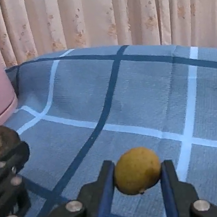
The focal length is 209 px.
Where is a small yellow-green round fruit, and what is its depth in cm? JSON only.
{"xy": [138, 171], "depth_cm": 10.5}
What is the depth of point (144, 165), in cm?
10.6
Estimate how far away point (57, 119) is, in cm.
27.4
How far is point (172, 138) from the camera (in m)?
0.22
